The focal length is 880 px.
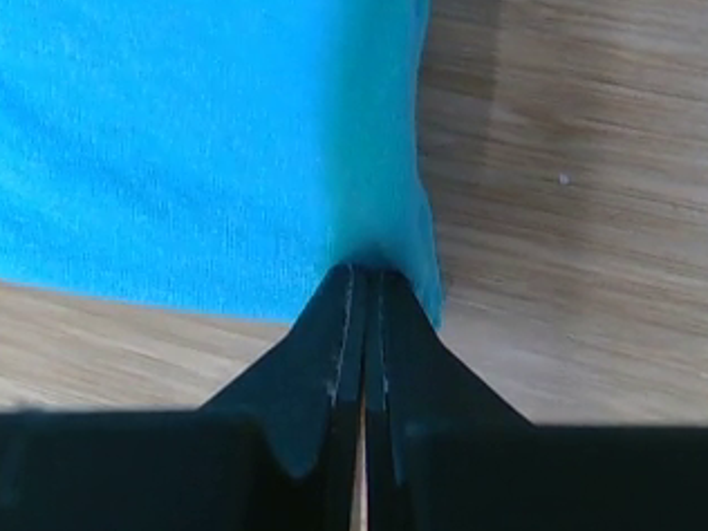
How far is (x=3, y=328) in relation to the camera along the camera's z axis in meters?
0.190

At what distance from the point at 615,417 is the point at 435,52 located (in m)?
0.071

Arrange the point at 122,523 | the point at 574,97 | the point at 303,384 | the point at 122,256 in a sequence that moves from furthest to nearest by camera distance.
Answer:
1. the point at 122,256
2. the point at 574,97
3. the point at 303,384
4. the point at 122,523

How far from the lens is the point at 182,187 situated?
0.148 m

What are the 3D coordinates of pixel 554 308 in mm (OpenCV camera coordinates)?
(34, 7, 147)

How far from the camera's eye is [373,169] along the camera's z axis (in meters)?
0.136

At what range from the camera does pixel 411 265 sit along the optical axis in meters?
0.144

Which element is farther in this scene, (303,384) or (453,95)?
(453,95)

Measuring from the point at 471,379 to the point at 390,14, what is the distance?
0.058m

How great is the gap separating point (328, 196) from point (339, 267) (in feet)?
0.042

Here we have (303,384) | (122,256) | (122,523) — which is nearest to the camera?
(122,523)

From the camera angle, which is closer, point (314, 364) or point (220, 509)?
point (220, 509)

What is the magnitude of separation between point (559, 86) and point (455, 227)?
0.098ft

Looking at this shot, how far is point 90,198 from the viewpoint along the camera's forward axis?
0.153 m

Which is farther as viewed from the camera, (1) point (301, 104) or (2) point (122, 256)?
(2) point (122, 256)

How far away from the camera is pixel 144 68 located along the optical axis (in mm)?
139

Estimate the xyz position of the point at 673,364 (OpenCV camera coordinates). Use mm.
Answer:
(53, 16, 146)

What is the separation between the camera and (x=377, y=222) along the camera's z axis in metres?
0.140

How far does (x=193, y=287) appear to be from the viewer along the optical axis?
0.158 meters

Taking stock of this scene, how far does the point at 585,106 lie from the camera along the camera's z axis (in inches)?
5.11

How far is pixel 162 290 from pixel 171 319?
0.015 m

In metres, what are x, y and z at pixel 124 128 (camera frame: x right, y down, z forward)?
(-0.038, -0.023, 0.145)
